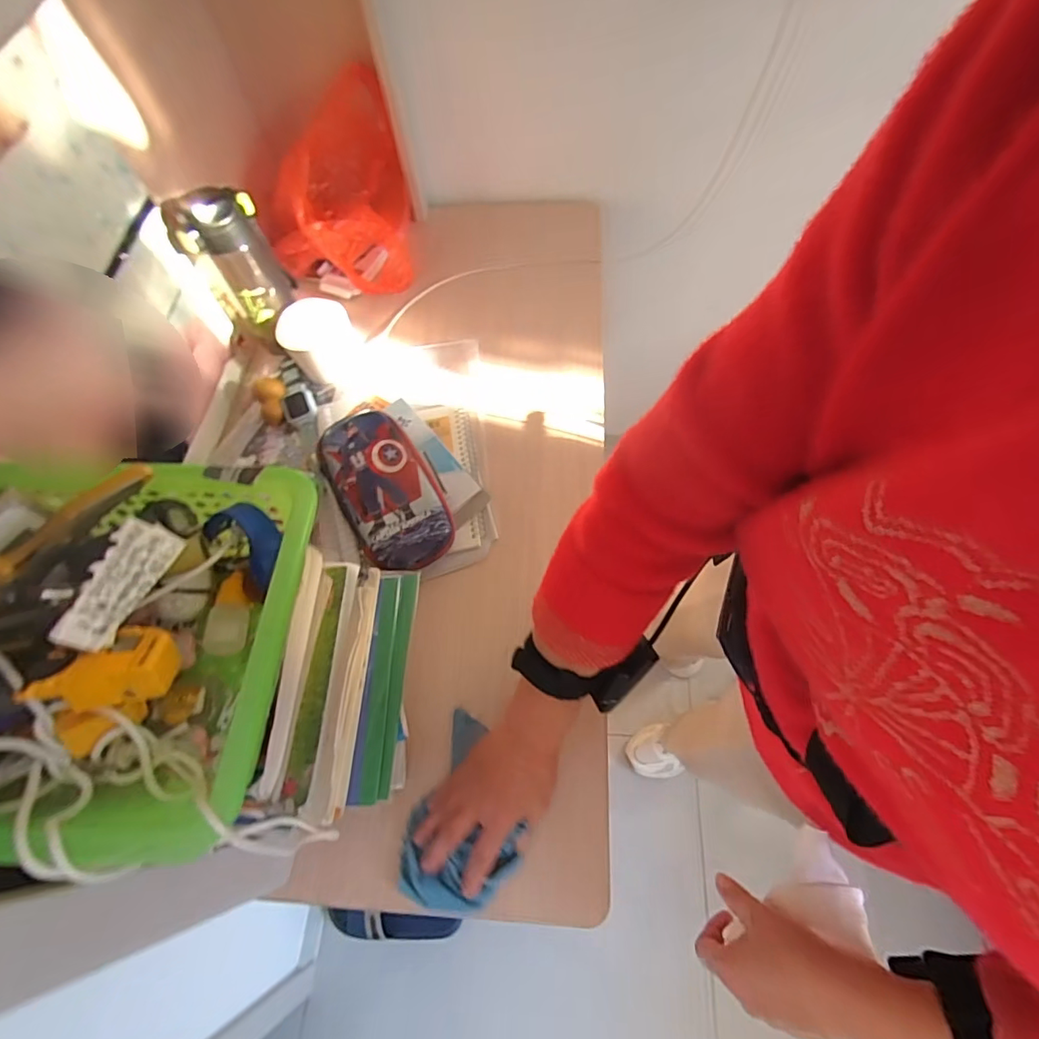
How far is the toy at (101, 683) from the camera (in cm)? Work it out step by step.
Edge pixels: (55, 728), (180, 650)
True span ≈ 8.1 cm
Apparent span = √((180 - 55)² + (728 - 650)²) = 147 px
Focal length ≈ 510 px
Distance from the camera = focal length · true span / apparent span = 510 · 8.1 / 147 = 28.1 cm
